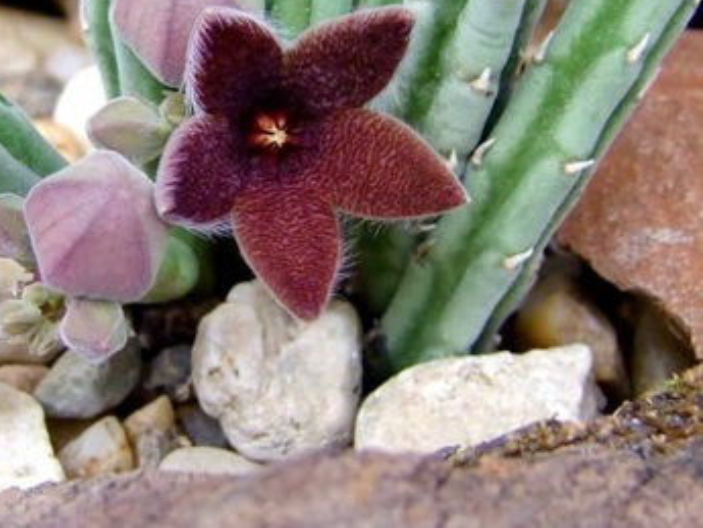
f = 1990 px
The span of the stapelia flower at pixel (296, 143) from edge to edge is 0.05 m.
The physical length of the pebble at pixel (477, 398) comes to roughly 0.04 m.
